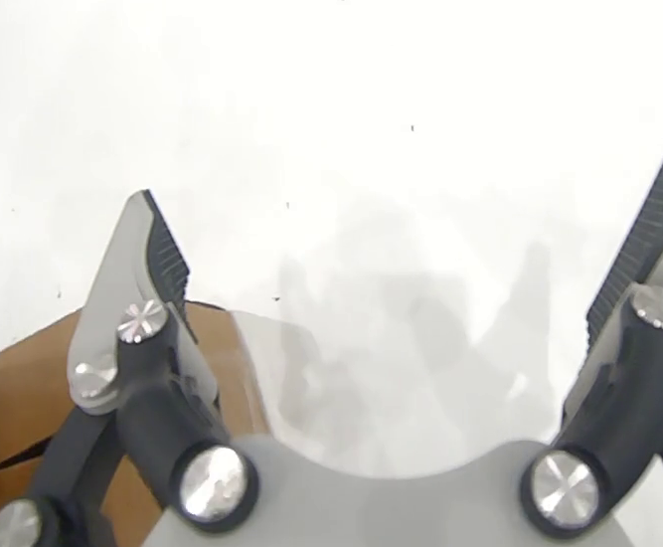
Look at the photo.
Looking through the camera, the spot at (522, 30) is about 240 mm away.
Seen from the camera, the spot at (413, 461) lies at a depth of 215 mm.
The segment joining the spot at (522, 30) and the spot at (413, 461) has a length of 225 mm.
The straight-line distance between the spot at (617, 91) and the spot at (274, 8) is 208 mm.
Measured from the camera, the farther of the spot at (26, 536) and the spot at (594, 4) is the spot at (594, 4).
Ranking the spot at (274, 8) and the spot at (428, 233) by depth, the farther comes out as the spot at (274, 8).
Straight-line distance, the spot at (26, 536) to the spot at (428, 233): 189 mm.
